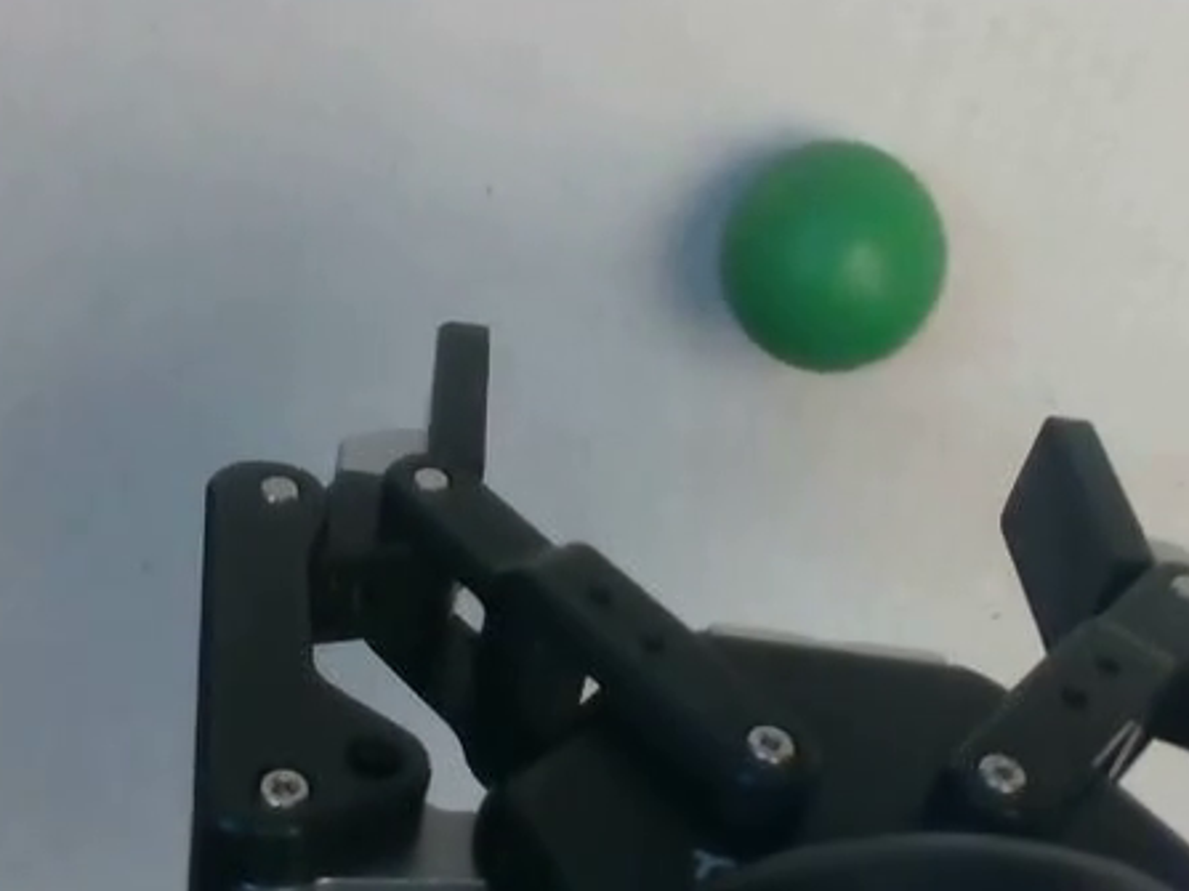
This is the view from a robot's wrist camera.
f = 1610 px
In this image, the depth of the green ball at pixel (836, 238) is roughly 299 millimeters.
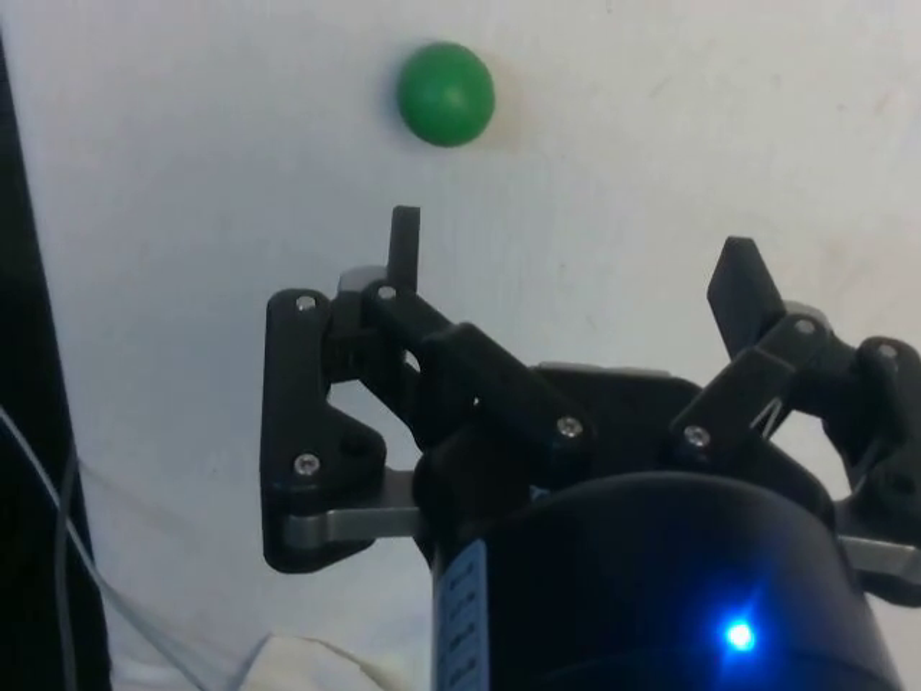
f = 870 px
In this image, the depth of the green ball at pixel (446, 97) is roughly 374 millimeters.
